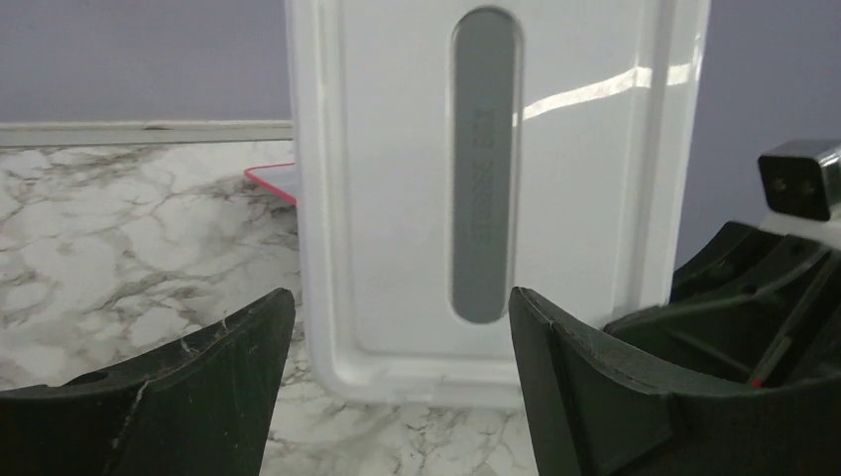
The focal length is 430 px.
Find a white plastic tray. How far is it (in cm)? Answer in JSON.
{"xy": [413, 69], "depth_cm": 21.9}
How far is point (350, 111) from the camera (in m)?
0.225
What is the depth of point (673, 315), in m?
0.230
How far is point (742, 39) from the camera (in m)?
0.698
